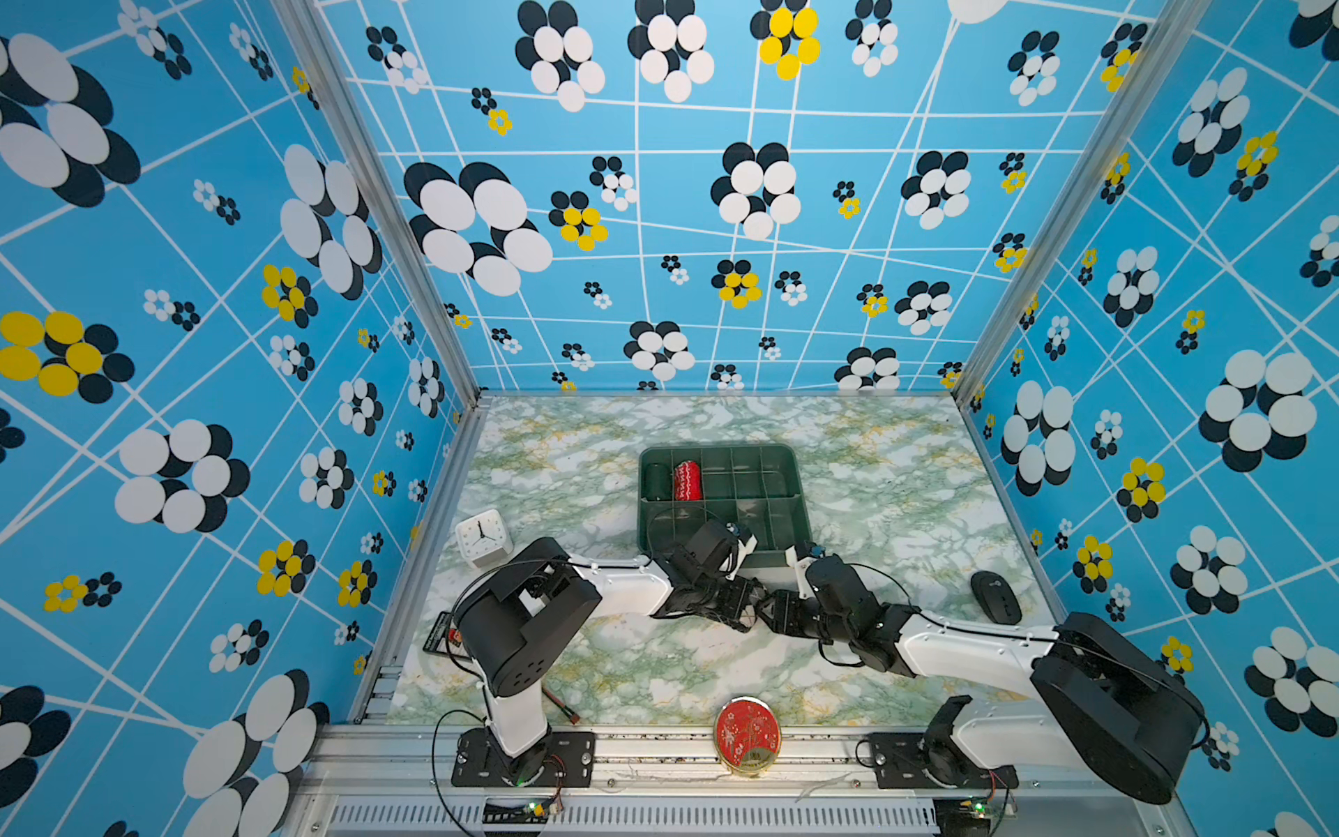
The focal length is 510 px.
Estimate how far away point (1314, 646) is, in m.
0.57
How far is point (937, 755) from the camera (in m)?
0.66
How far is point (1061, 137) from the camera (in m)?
0.83
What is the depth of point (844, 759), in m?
0.77
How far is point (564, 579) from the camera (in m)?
0.53
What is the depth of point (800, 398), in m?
1.22
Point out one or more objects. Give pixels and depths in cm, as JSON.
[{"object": "red soda can", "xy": [688, 476], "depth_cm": 100.6}, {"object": "dark green roll in tray", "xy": [657, 478], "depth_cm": 100.7}, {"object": "red round tin lid", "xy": [749, 732], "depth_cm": 74.5}]
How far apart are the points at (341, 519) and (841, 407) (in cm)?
101.3
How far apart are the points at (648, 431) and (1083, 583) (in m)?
0.86
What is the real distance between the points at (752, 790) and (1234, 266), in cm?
93.9
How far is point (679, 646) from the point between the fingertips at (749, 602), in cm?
14.2
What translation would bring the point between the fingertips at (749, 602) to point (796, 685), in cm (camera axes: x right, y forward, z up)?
6.5, -7.5, -11.0
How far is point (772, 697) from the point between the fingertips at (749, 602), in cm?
15.3
